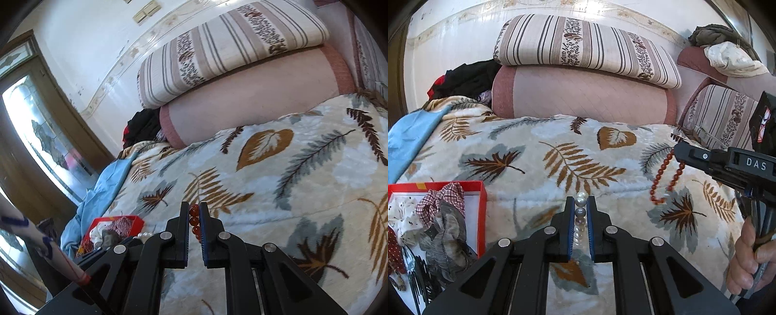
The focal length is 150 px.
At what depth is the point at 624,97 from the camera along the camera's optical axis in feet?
1.667

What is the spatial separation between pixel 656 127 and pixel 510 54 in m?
0.597

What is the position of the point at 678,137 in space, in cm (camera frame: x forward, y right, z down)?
(48.0, 37.3, -9.6)

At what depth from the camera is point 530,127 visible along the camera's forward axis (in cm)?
38.6

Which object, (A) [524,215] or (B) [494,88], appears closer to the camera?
(A) [524,215]

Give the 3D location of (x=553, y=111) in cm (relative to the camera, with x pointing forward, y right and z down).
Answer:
(49.1, -9.5, -17.5)

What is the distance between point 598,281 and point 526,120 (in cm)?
42.9

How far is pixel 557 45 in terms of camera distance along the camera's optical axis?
1.161 feet

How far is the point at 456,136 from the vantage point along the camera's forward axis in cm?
30.0

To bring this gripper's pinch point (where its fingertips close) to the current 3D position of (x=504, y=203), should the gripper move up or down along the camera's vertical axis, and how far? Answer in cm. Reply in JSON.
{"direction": "down", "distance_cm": 2.6}

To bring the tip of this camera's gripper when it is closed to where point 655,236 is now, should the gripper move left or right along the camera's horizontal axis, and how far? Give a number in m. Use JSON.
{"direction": "right", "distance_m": 0.113}

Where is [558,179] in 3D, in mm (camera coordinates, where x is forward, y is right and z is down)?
(256, -38, 30)

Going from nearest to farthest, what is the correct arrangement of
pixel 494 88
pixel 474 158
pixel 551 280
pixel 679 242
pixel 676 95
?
pixel 551 280 < pixel 679 242 < pixel 474 158 < pixel 494 88 < pixel 676 95

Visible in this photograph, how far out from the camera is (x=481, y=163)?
248 millimetres

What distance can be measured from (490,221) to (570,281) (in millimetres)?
131

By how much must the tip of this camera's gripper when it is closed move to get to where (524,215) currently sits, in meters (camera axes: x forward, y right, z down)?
(0.057, -0.079, 0.040)

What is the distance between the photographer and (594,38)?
15.49 inches

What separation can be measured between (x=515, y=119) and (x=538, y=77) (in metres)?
0.162

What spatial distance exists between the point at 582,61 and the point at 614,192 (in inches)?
15.70

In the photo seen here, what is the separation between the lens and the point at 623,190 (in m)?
0.255

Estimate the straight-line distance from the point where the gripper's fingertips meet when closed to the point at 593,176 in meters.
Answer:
0.146

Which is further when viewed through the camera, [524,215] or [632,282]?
[524,215]

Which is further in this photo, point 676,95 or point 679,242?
point 676,95

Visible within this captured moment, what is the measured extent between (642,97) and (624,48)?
0.208 m

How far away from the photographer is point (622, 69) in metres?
0.418

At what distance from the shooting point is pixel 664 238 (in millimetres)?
183

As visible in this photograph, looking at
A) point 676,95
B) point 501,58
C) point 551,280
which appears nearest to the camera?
point 551,280
